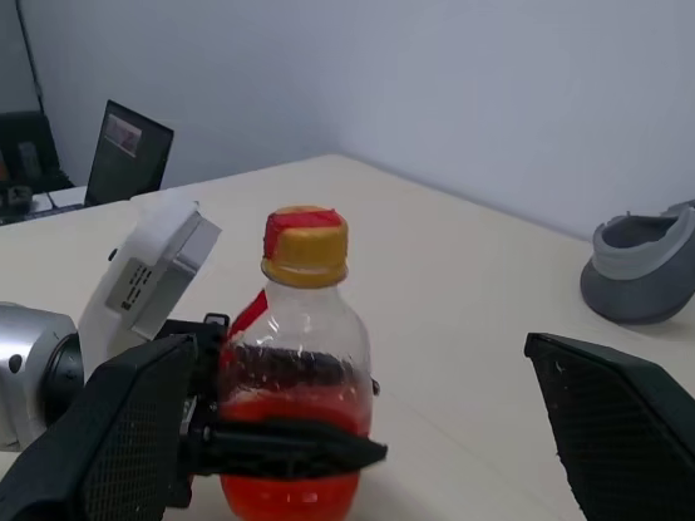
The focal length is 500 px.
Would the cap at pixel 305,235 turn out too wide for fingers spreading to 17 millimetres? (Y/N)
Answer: Y.
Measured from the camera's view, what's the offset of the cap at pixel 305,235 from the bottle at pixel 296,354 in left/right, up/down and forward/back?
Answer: Right by 3 millimetres; up by 41 millimetres; back by 20 millimetres.
